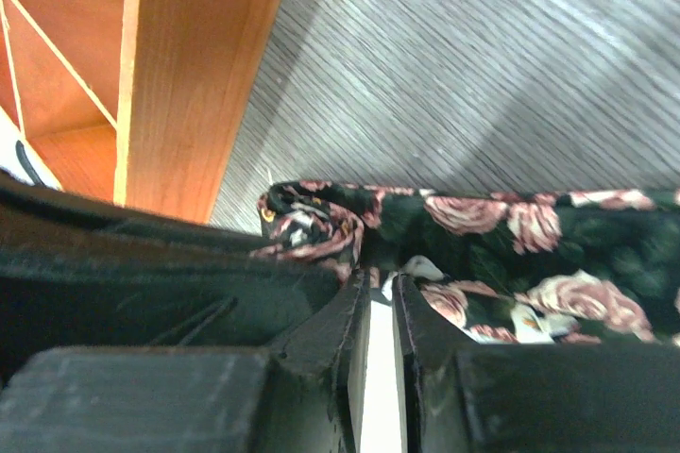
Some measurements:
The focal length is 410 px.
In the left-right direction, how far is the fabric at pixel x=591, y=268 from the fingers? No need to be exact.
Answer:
5cm to the right or so.
